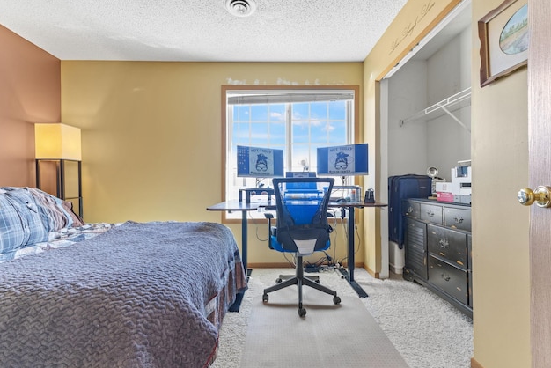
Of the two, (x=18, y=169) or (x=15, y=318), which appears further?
(x=18, y=169)

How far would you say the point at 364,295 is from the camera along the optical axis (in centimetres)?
239

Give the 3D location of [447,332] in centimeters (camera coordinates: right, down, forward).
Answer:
(119, 103, 183)

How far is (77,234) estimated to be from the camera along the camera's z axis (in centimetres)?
185

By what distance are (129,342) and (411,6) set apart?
2.74 metres

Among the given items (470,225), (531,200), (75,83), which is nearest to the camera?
(531,200)

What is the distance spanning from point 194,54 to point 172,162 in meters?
1.26

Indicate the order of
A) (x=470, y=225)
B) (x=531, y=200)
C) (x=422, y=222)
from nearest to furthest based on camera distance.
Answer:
(x=531, y=200) → (x=470, y=225) → (x=422, y=222)

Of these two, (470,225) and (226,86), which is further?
(226,86)

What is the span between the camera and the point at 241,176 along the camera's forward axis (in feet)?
9.12

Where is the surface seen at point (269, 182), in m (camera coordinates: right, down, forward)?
(-0.07, -0.02, 3.32)

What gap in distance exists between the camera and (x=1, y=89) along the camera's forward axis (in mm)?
2344

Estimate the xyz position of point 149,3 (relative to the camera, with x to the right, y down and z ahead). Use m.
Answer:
(-1.02, -1.46, 2.11)

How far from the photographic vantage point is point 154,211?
10.3 ft

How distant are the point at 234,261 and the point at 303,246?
0.58 m

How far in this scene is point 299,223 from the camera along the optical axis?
2198 mm

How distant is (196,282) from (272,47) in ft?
8.39

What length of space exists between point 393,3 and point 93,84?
3244 mm

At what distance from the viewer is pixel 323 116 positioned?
3.34 m

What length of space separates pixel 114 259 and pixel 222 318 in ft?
2.95

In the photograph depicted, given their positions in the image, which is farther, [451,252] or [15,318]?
[451,252]

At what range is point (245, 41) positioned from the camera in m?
2.68

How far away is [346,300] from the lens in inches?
90.6
